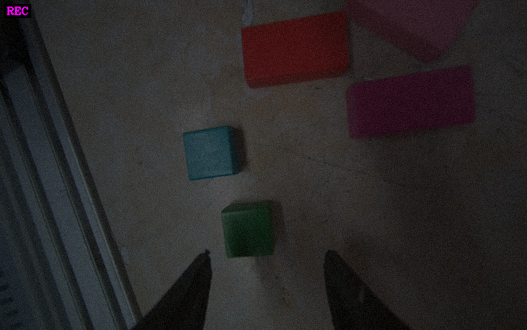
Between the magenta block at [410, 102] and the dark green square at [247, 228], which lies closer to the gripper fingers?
dark green square

